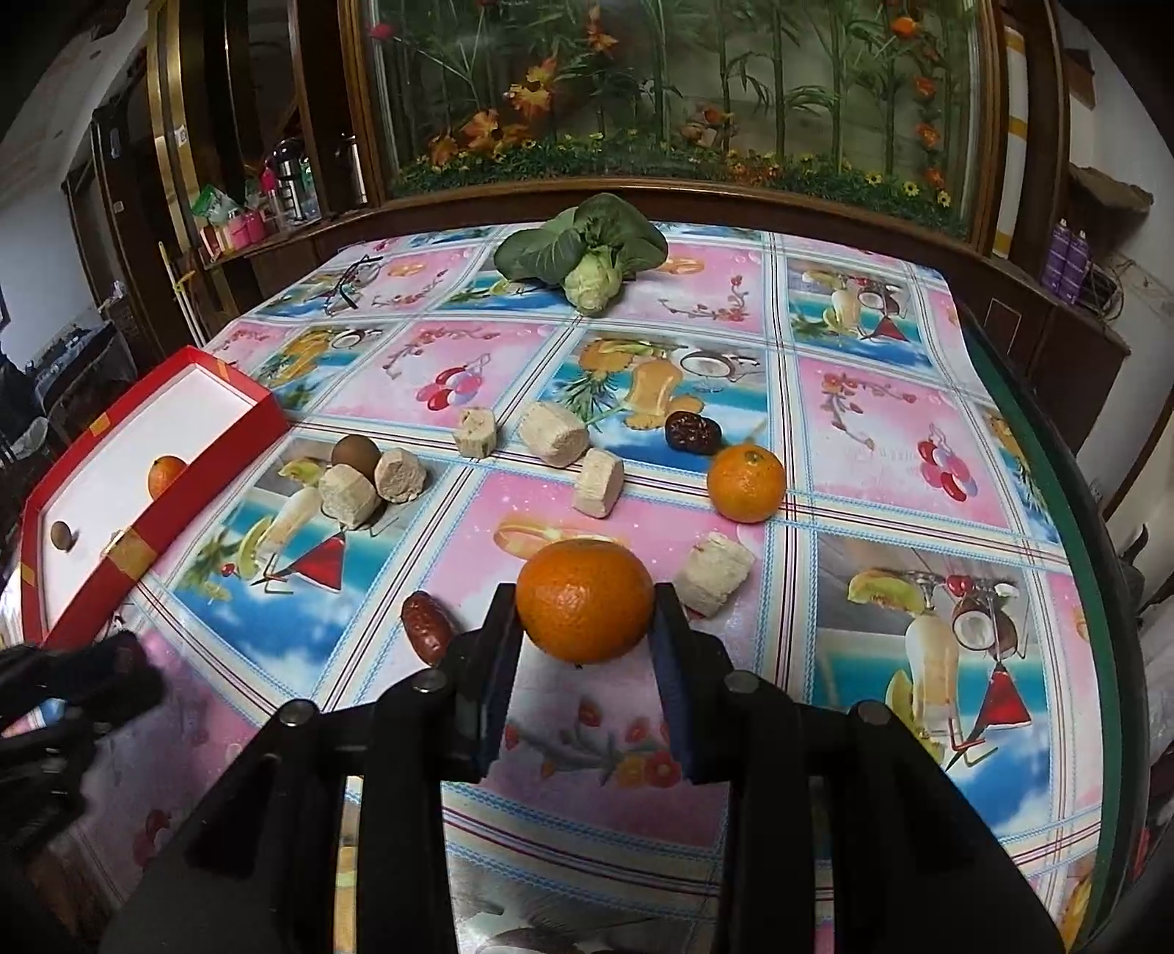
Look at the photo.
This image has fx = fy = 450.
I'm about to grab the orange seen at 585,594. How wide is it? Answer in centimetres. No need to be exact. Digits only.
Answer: 3
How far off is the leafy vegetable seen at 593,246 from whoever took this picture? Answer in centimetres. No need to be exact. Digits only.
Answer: 30
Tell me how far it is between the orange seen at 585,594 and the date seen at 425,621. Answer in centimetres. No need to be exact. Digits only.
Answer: 7
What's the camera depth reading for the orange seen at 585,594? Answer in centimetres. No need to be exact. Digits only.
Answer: 10
